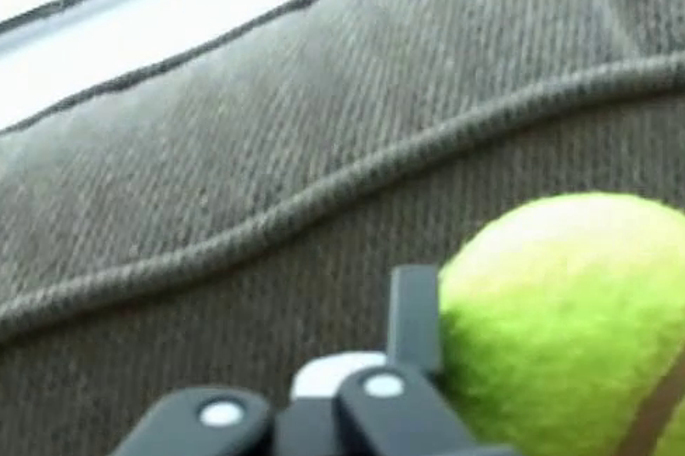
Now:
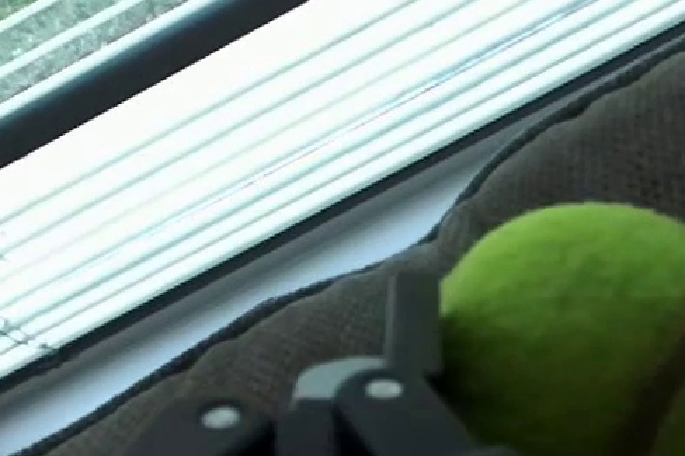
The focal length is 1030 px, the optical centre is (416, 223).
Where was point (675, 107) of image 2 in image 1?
out of view
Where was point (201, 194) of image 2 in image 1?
out of view
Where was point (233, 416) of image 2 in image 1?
on the gripper
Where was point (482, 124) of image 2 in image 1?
out of view
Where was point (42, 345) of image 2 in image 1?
out of view
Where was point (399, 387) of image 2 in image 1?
on the gripper
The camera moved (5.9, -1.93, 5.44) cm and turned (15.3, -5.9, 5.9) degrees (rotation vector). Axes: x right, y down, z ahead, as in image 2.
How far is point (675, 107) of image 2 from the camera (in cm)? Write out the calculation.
Same point in image 1: out of view, so can't triangulate
Depth by eye ≈ 23.7 cm
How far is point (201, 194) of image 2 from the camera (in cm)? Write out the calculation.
Same point in image 1: out of view, so can't triangulate
Depth by eye ≈ 58.2 cm
